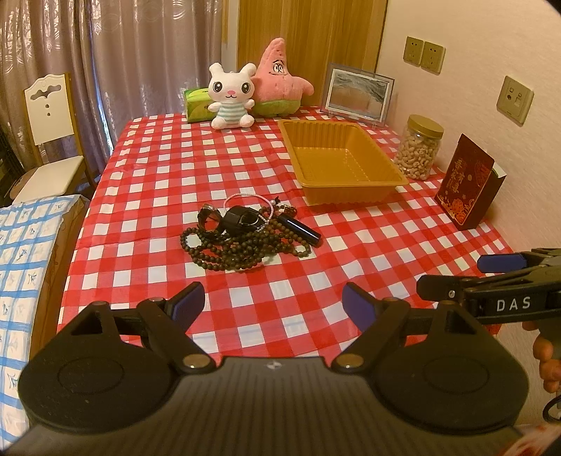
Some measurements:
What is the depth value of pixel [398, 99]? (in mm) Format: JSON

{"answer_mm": 732}

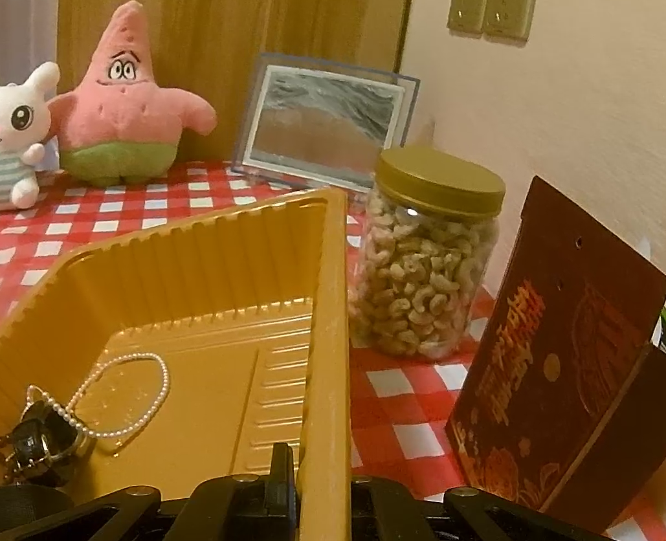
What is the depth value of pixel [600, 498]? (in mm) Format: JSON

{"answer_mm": 184}

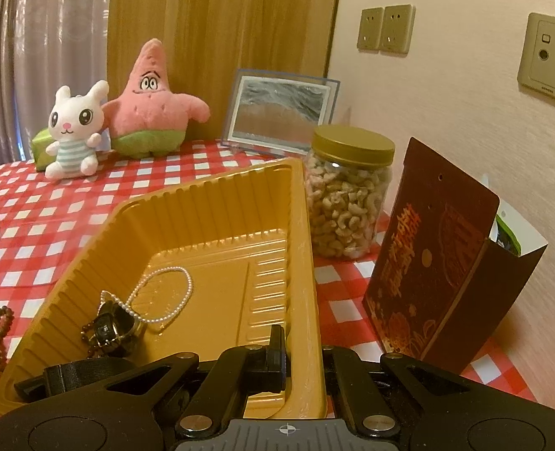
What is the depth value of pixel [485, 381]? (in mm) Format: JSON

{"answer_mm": 213}

